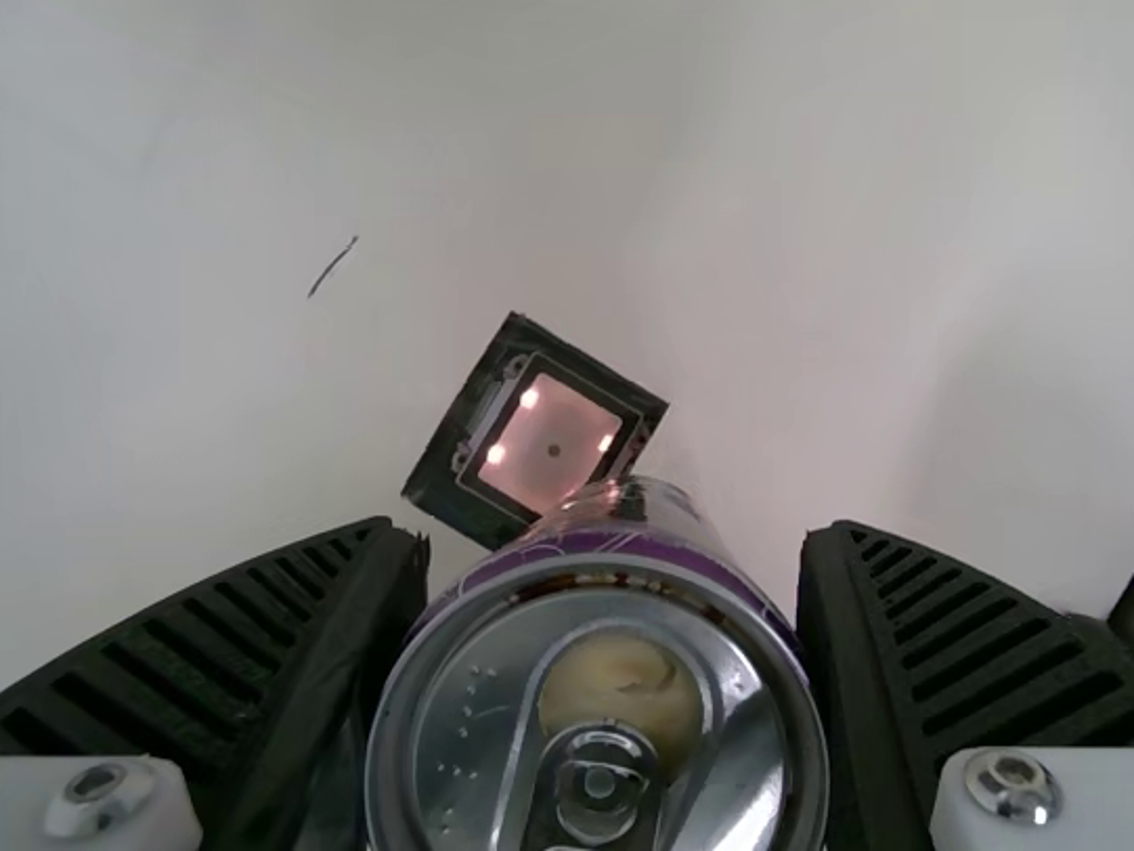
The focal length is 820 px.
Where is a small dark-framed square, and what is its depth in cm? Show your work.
Position in the image: (546, 420)
Opposite edges: (478, 541), (590, 356)
Apparent size = √((590 − 478)² + (541 − 356)²) = 216 px
Real size ≈ 7.0 cm
Distance = focal length × real size ÷ apparent size = 820 × 7.0 ÷ 216 = 26.6 cm
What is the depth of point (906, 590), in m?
0.106
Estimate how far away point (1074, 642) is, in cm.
8.8
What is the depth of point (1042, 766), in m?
0.069
